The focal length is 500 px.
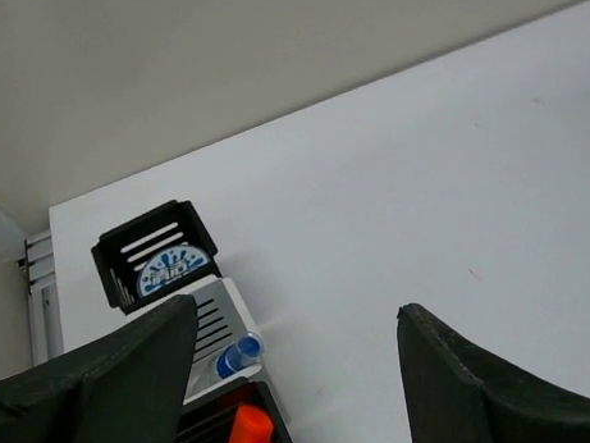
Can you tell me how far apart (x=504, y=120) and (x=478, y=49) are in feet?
0.499

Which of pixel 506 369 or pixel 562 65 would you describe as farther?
pixel 562 65

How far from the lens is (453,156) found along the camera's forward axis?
54.6 cm

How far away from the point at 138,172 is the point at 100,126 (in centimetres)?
7.5

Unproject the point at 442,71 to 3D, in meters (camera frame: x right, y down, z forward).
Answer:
(0.190, -0.193, 0.654)

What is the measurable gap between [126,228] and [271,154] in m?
0.239

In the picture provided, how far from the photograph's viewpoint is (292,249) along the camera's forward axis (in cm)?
50.1

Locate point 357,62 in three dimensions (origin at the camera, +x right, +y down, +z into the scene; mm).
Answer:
(78, -197, 636)

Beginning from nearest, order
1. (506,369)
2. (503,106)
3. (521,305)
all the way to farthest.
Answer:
(506,369) → (521,305) → (503,106)

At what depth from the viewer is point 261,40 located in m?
0.570

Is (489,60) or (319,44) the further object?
(489,60)

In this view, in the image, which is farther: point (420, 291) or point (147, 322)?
point (420, 291)

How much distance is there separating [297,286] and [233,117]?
0.252 metres

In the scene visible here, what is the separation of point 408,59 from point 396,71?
0.071 ft

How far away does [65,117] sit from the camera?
1.789 feet

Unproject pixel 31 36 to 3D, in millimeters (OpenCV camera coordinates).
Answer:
(-244, -171, 485)

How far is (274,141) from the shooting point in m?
0.614

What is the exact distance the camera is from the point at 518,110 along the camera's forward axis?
1.901ft

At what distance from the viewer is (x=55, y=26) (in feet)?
1.597

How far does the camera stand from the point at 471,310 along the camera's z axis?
419 millimetres

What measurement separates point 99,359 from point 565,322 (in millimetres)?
401

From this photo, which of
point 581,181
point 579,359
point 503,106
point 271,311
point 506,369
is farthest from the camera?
point 503,106

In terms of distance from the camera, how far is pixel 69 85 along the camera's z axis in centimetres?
52.5
